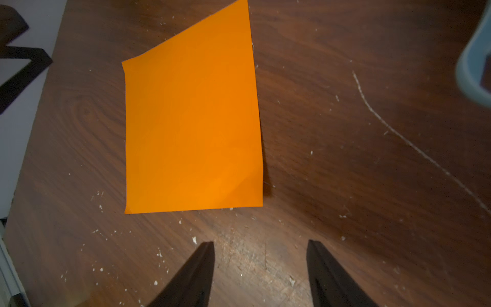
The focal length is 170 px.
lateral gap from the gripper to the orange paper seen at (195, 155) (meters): left: 0.063
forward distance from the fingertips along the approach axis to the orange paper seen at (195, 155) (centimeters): 10.1
